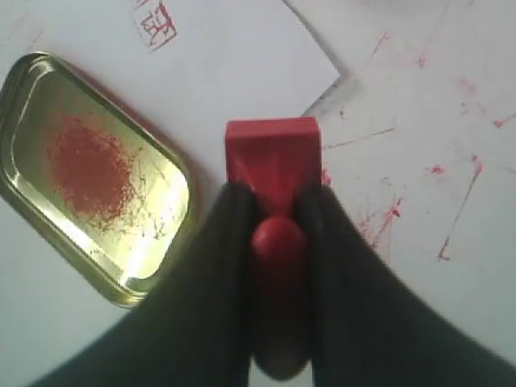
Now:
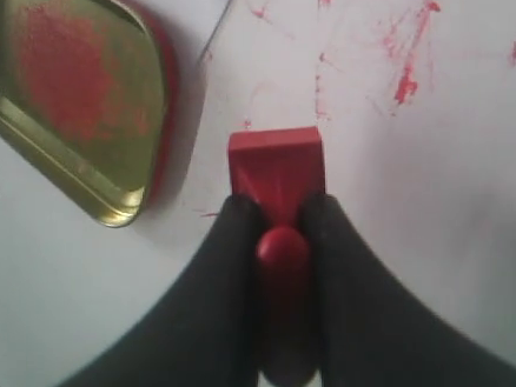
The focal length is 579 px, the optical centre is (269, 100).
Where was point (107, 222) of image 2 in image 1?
[118, 303]
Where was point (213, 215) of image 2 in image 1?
hidden
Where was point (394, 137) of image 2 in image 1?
hidden
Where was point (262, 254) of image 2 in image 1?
on the gripper
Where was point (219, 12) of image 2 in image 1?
hidden
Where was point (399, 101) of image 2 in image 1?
hidden
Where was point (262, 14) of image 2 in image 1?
hidden
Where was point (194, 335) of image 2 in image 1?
on the gripper
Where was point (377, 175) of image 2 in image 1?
hidden
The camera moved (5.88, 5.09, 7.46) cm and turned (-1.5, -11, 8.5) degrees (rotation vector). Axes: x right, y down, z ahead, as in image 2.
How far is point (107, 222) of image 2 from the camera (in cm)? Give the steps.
Match in image 1: (118, 303)
Lens distortion: small
Without the rotation = (118, 303) rotated by (1.5, 11, -8.5) degrees = (262, 292)
Parallax in x = 262 − 107 = 155 px
Pixels from centre = 262 − 269 = -7 px
Depth = (focal length × move right − pixels from centre × move ahead) / parallax = (579 × 5.88 − (-7) × 7.46) / 155 = (3404.52 − (-52.22)) / 155 = 3456.74 / 155 = 22.3 cm
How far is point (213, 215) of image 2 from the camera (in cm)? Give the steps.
Match in image 1: hidden, so can't triangulate
Depth ≈ 19.8 cm
